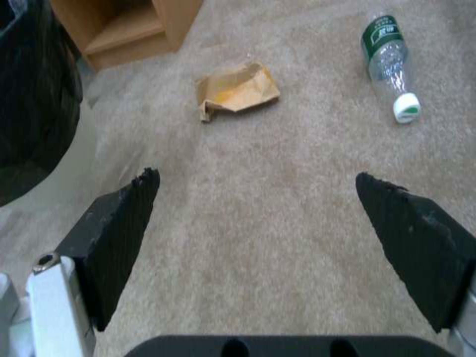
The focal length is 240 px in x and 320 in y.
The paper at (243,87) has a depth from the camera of 19.2 in.
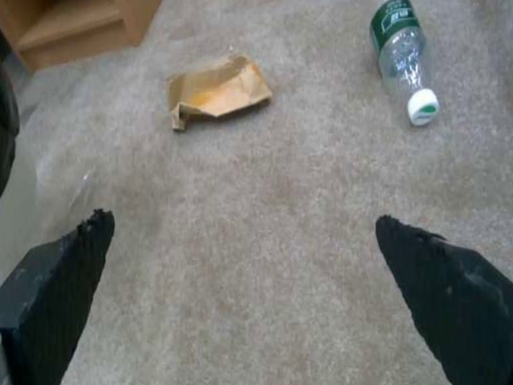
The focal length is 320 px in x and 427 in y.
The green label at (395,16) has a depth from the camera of 17.2 in.
